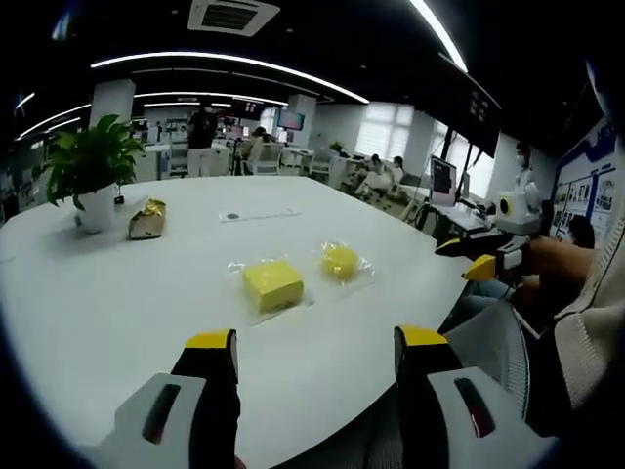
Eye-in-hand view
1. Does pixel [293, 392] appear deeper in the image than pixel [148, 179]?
no
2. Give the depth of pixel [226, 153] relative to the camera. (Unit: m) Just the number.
2.92
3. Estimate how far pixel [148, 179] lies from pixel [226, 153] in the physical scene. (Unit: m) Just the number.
1.31
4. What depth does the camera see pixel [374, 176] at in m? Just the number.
3.89
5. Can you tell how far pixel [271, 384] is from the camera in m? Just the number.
0.20
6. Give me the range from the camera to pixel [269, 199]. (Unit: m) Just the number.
0.82
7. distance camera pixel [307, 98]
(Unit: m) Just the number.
5.73
